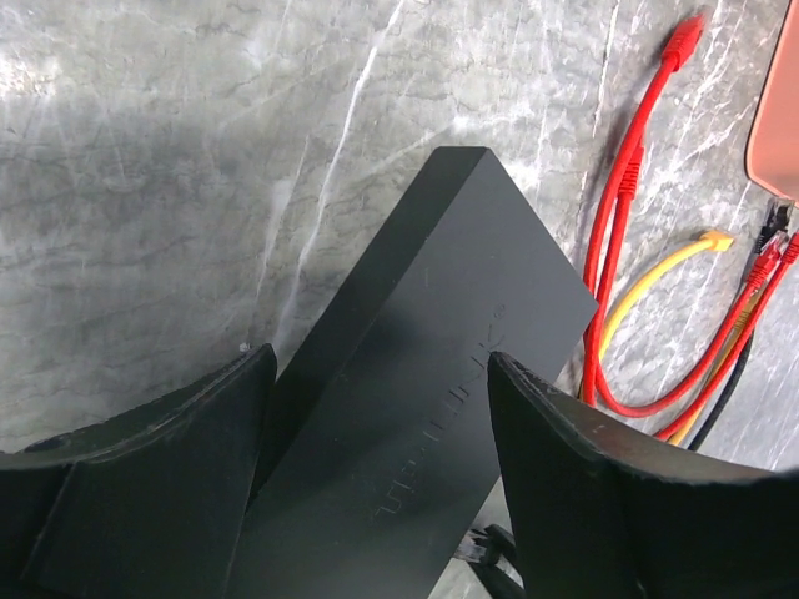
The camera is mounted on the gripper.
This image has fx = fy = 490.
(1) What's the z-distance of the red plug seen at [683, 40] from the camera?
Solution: 225 millimetres
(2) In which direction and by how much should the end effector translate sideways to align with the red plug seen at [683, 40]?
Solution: 137 millimetres right
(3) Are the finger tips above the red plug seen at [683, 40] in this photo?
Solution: no
